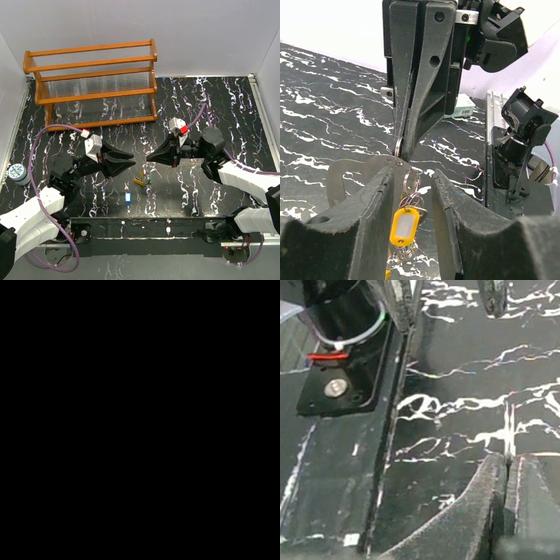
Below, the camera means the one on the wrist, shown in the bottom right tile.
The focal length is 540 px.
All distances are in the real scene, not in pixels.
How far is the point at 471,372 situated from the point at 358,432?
103 millimetres

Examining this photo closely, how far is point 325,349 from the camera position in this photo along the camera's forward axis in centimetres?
52.4

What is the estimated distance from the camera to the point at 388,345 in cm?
50.7

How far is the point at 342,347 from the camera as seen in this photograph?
50.9 centimetres

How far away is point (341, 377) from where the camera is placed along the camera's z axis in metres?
0.499

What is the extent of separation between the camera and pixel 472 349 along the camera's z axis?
1.562ft

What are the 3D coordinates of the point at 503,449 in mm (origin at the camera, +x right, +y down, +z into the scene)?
(62, 22, 399)

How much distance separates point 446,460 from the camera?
0.410 meters

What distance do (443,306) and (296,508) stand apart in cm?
22.7

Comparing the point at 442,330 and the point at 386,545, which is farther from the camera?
the point at 442,330

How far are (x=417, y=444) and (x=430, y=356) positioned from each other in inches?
3.78

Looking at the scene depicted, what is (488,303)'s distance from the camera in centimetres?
16.2

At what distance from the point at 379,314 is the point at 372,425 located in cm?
11.3

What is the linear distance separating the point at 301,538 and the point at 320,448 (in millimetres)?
80

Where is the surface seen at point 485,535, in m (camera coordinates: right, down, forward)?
(0.011, 0.019, 0.087)

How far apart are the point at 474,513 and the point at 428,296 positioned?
1.523 feet

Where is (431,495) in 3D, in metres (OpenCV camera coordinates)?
(0.009, 0.054, 0.395)

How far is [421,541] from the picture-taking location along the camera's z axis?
3.50 inches

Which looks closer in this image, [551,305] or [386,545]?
[386,545]

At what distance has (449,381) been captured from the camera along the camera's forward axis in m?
0.460
